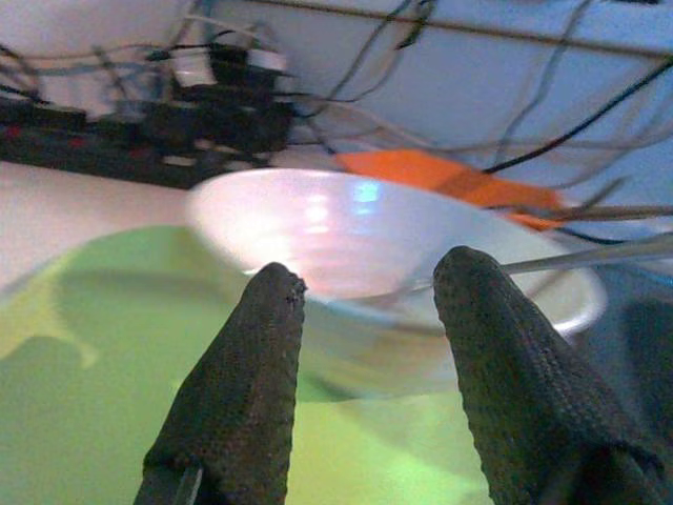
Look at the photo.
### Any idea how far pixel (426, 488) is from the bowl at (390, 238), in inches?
4.8 inches.

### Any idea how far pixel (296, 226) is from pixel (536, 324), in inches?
6.1 inches.

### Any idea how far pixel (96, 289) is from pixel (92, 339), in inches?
1.5 inches.

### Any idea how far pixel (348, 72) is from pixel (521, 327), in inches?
22.6 inches.

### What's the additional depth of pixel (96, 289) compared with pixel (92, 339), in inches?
1.1 inches.

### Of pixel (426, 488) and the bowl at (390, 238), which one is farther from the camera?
The bowl at (390, 238).

